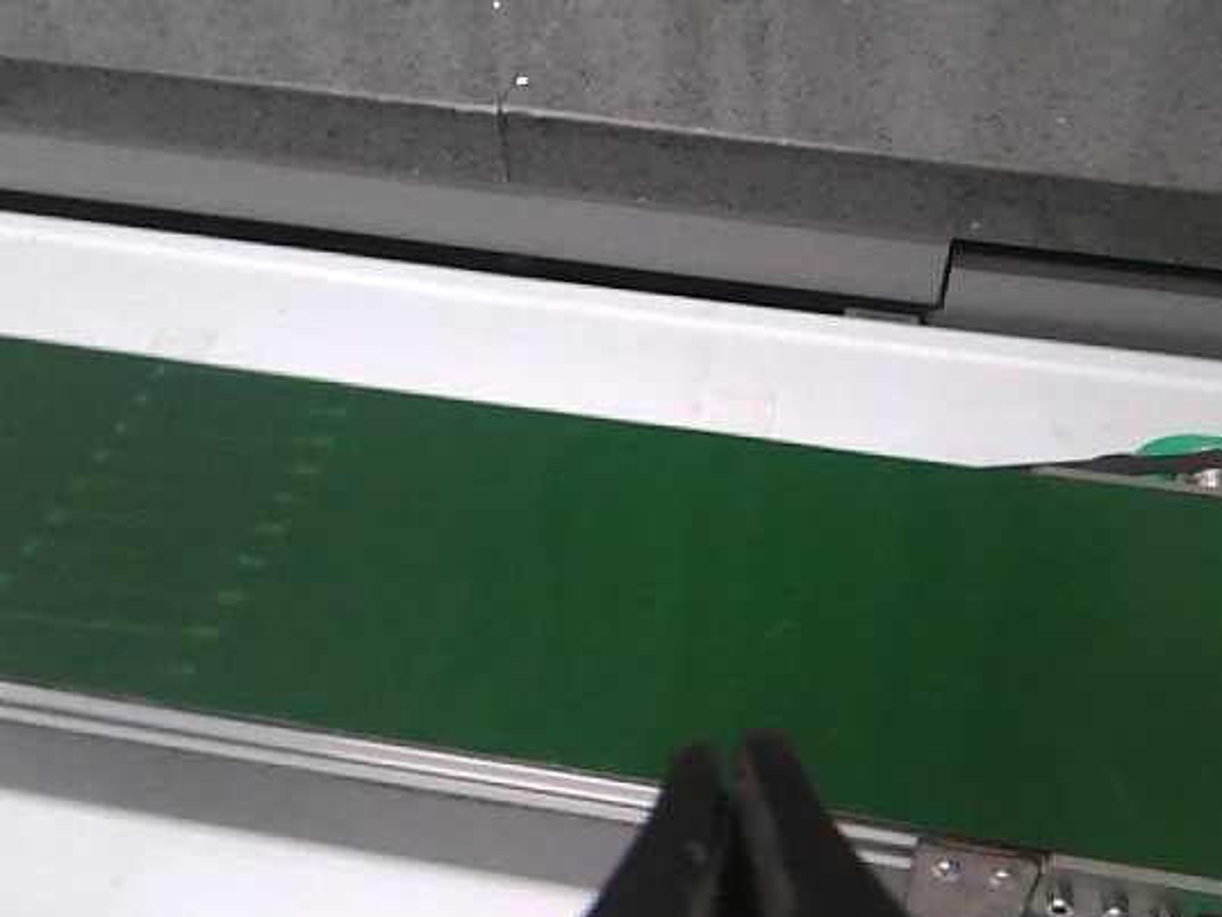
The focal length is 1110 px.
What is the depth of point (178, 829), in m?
0.382
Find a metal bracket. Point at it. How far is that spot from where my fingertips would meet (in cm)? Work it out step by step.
Where the fingertips would meet: at (742, 825), depth ≈ 11.7 cm
Metal bracket: at (968, 893), depth ≈ 32.0 cm
Ahead = object depth - fingertip depth = 32.0 - 11.7 = 20.3 cm
Right of the fingertips ≈ 6.6 cm
Down from the fingertips ≈ 7.4 cm
Straight-line distance = sqrt(ahead^2 + right^2 + down^2) = sqrt(20.3^2 + 6.6^2 + 7.4^2) = 22.6 cm
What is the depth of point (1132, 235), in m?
0.503
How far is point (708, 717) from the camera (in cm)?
33.3
